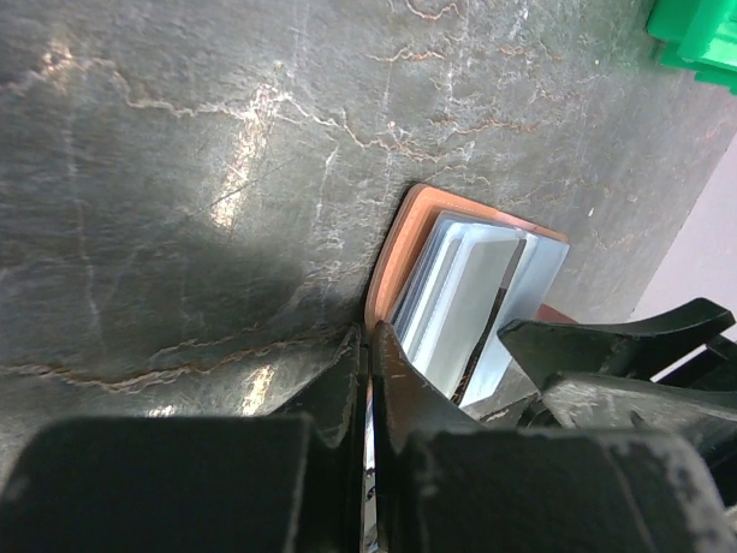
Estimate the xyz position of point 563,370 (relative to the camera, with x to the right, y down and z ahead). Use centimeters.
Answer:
(9.5, 4.6, 22.9)

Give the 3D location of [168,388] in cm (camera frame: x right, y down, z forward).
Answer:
(-4.5, 2.5, 10.6)

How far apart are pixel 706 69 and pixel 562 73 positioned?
0.11 metres

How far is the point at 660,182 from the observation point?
0.40 m

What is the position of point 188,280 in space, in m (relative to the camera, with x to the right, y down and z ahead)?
(-0.037, 0.001, 0.096)

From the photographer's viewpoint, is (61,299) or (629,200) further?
(629,200)

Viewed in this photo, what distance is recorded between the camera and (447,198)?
15.0 cm

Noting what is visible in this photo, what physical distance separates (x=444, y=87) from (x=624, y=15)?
0.12 meters

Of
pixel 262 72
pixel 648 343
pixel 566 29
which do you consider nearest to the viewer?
pixel 262 72

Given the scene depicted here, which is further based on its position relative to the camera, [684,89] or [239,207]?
[684,89]

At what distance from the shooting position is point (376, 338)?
13.2cm

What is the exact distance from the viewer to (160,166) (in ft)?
0.27

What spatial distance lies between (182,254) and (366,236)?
0.176 ft

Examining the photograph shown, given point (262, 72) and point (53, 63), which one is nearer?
point (53, 63)

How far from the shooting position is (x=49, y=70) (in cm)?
6.4

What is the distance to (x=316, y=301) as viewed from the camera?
0.426ft

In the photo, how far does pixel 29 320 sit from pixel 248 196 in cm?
4.4

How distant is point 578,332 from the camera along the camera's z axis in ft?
0.73

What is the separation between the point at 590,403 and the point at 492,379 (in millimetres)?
72

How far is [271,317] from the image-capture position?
11.9 centimetres

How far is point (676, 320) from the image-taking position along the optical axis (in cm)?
23.9

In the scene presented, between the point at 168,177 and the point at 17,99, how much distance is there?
0.079 feet

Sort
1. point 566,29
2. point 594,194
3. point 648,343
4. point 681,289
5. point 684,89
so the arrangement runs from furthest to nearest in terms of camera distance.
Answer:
point 681,289 > point 684,89 > point 594,194 > point 648,343 > point 566,29
